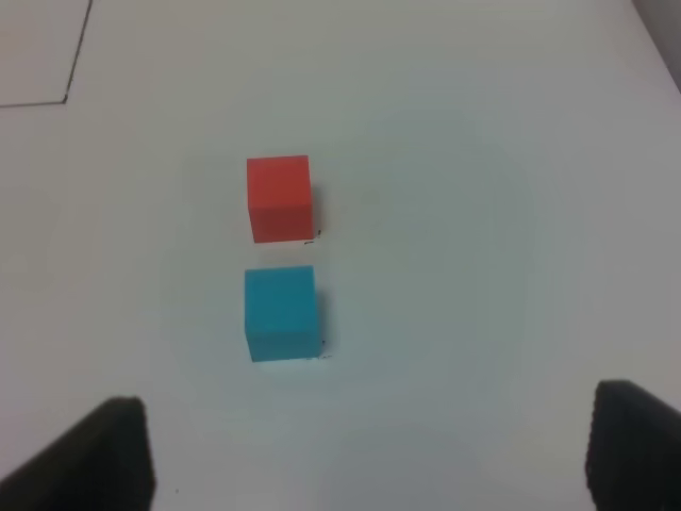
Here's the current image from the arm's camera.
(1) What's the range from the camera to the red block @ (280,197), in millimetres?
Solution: 402 millimetres
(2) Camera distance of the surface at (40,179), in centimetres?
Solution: 46.1 centimetres
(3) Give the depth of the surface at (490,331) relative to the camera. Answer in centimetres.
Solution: 39.4 centimetres
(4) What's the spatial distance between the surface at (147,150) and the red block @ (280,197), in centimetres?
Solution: 13.6 centimetres
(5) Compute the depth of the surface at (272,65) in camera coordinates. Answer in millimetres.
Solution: 532 millimetres
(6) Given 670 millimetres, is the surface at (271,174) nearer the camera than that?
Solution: yep
